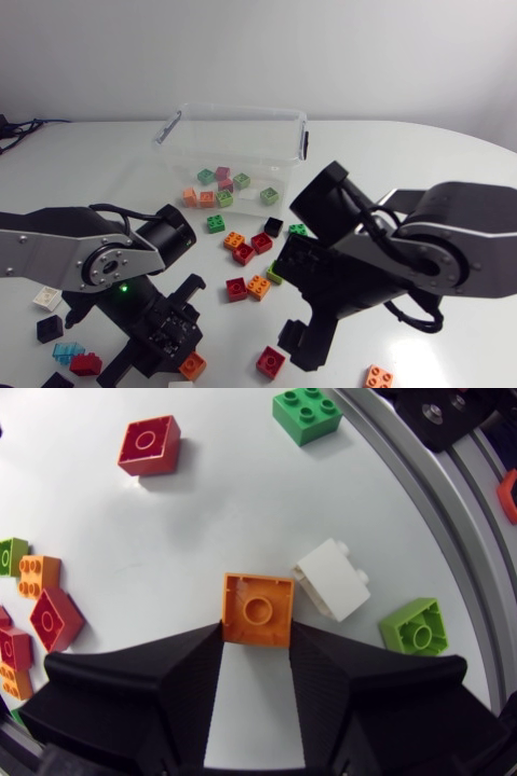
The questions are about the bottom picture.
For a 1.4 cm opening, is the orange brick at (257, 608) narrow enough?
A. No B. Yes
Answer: A. No
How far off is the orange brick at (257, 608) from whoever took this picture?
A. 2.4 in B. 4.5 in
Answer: B. 4.5 in
